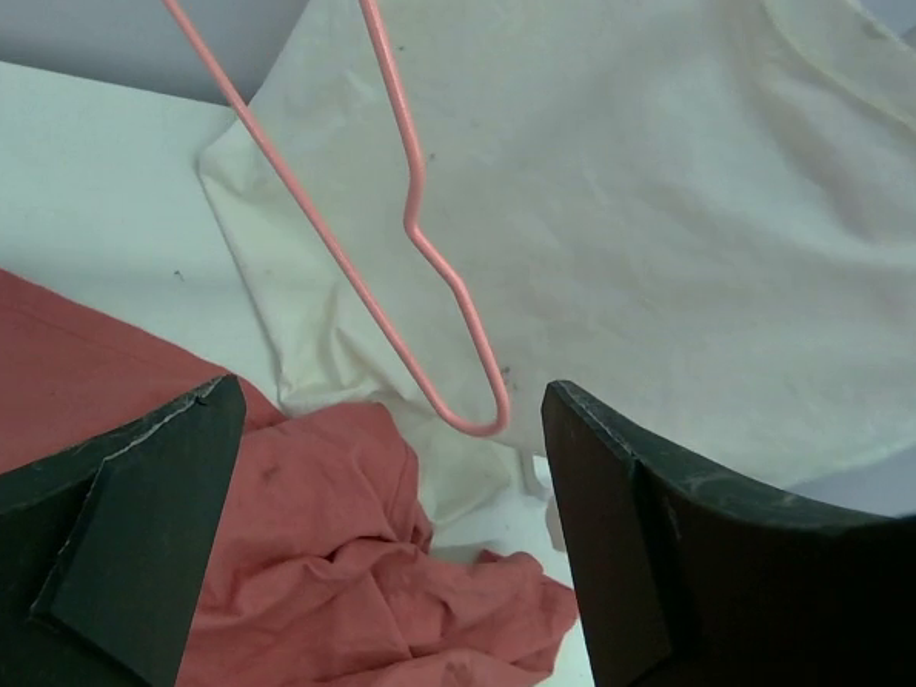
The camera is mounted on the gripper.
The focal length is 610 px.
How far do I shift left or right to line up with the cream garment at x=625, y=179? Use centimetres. Measured sideways from the fingers, the position of the cream garment at x=625, y=179 is 11.0 cm to the right.
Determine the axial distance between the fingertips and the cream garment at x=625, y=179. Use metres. Depth-wise, along the approach, the cream garment at x=625, y=179 lies in front of the fingers by 0.162 m.
